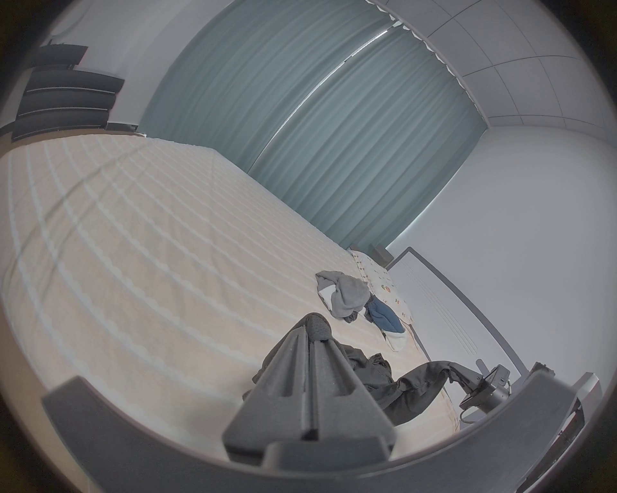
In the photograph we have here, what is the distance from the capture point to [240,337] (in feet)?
0.909

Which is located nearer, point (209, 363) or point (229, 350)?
point (209, 363)

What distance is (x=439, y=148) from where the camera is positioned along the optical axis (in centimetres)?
134.0

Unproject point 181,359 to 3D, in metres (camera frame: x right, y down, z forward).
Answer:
(-0.184, 0.166, 0.176)

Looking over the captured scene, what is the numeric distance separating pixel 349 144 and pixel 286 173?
0.654 m

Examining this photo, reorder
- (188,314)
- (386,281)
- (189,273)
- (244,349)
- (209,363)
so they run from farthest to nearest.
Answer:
(386,281) → (189,273) → (244,349) → (188,314) → (209,363)

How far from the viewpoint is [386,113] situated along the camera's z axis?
1.225 meters

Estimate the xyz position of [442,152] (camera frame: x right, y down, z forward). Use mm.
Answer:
(1467, -1018, 1356)

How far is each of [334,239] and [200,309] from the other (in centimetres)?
159.7

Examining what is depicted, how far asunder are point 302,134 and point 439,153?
4.842 ft

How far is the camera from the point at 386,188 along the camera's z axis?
154.6 centimetres

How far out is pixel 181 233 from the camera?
349 millimetres

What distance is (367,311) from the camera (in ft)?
2.356

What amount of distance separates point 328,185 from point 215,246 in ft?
4.397

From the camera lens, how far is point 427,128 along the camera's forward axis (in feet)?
4.118

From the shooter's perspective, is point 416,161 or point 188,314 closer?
point 188,314

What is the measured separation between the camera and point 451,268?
40.00 inches

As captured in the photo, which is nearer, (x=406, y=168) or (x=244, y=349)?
(x=244, y=349)

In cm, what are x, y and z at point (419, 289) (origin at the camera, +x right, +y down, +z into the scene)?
(88.9, 34.1, 114.4)

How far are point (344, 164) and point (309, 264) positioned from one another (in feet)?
3.794

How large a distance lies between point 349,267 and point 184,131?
2.052 metres

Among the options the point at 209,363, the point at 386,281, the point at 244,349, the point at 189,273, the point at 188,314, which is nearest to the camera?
the point at 209,363

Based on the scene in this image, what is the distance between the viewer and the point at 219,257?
393mm
